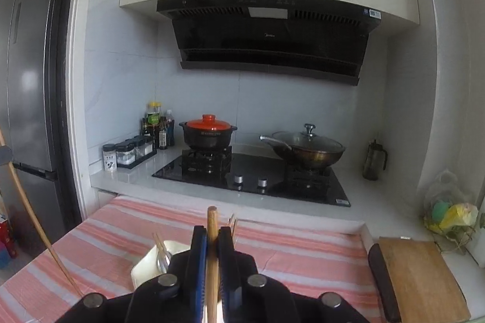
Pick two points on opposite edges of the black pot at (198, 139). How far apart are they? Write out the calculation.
True size ≈ 20.0 cm
Edge pixels: (183, 135), (230, 139)
Size in the image = √((230 - 183)² + (139 - 135)²) = 47 px
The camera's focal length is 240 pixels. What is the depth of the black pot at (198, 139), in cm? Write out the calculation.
Distance from the camera = focal length × true size / size in the image = 240 × 20.0 / 47 = 102.1 cm
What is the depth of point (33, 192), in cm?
102.0
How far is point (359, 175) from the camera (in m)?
1.041
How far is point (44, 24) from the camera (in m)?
0.686
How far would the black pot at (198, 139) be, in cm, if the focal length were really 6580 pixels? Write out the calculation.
Distance from the camera = focal length × true size / size in the image = 6580 × 20.0 / 47 = 2800.0 cm
